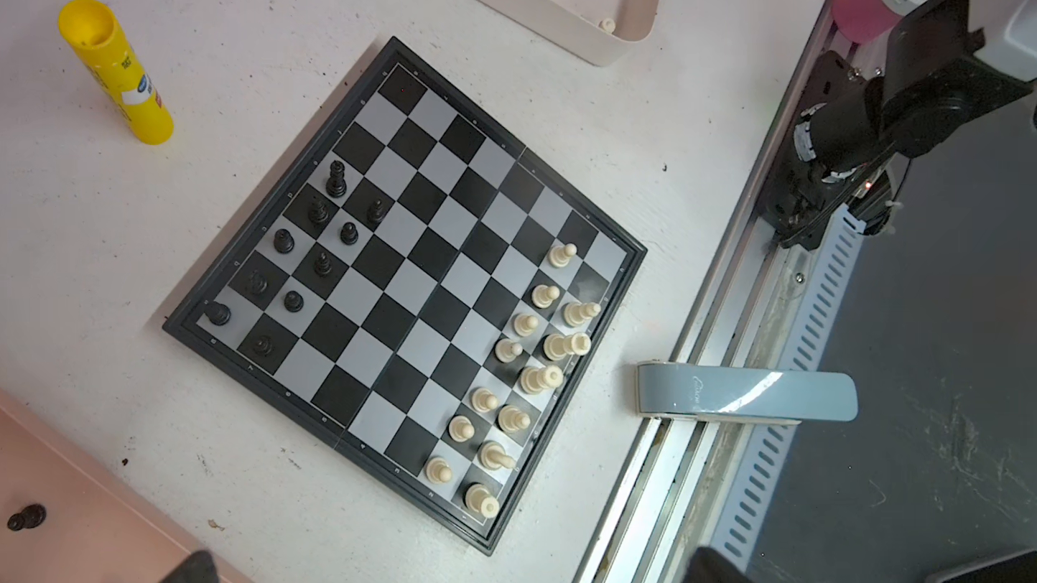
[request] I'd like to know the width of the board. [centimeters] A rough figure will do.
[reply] 25 cm
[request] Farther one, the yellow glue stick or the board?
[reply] The board, it's more distant.
